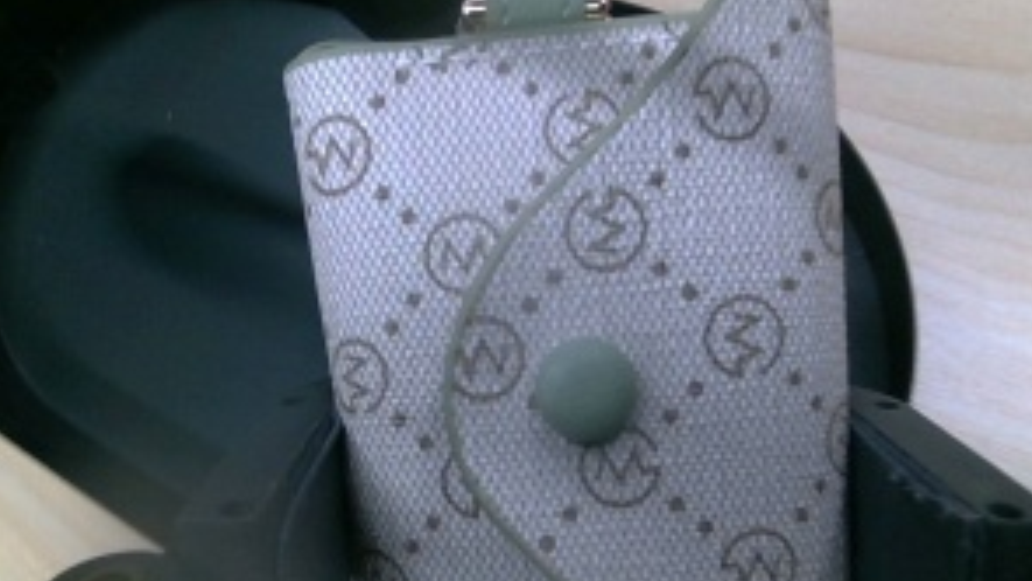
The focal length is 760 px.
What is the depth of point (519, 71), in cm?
7.1
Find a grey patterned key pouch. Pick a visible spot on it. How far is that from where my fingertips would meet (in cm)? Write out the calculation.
Where the fingertips would meet: at (573, 428), depth: about 11.2 cm
Grey patterned key pouch: at (568, 173), depth: about 7.2 cm
Ahead = object depth - fingertip depth = 7.2 - 11.2 = -4.0 cm
Right of the fingertips: about -0.4 cm
Down from the fingertips: about -2.6 cm
Straight-line distance = sqrt(ahead^2 + right^2 + down^2) = sqrt((-4.0)^2 + (-0.4)^2 + (-2.6)^2) = 4.8 cm
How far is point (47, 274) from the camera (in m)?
0.251
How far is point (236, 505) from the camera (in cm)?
6.9
